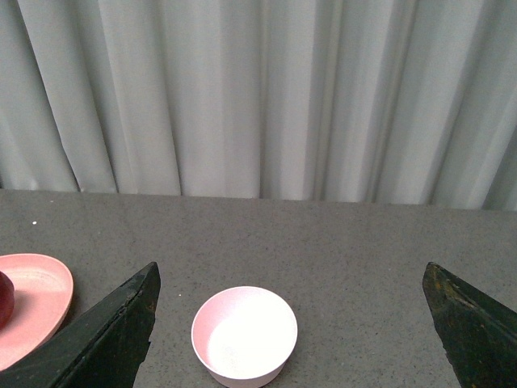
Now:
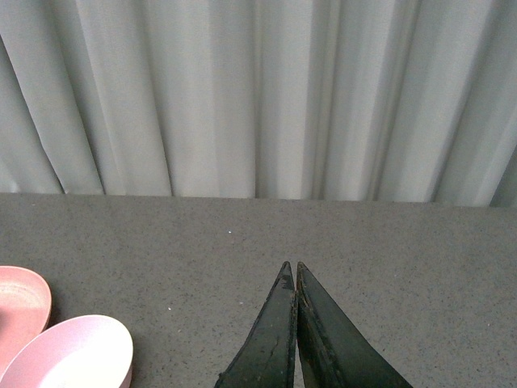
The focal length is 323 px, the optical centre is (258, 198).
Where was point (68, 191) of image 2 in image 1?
[83, 190]
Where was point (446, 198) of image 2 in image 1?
[440, 201]
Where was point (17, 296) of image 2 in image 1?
[40, 281]
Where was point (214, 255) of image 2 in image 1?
[221, 248]
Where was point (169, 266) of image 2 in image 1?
[179, 257]
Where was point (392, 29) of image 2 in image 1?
[387, 42]
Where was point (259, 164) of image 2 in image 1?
[264, 166]
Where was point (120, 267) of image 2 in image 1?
[134, 258]
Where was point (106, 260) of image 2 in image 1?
[120, 252]
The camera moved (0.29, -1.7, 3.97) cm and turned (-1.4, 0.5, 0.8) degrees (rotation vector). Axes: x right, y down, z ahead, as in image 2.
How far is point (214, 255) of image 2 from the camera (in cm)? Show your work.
In image 1: (221, 248)
Lens distortion: small
Corrected for the turn = (221, 248) rotated by (1.4, -0.5, -0.8) degrees = (219, 241)
Shift in y = 241 − 255 = -14 px
Pixels from centre = 241 − 198 = 43 px
Depth = (focal length × move down − pixels from centre × move ahead) ÷ shift = (323 × (-1.7) − 43 × 3.97) ÷ (-14) = (-549.1 − 170.71) ÷ (-14) = -719.81 ÷ (-14) = 51.4 cm
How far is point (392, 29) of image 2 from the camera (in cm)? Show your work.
In image 1: (387, 42)
Lens distortion: small
Corrected for the turn = (387, 42) rotated by (1.4, -0.5, -0.8) degrees = (383, 31)
Shift in x = 383 − 392 = -9 px, too small to triangulate
Depth by eye ≈ 48.8 cm
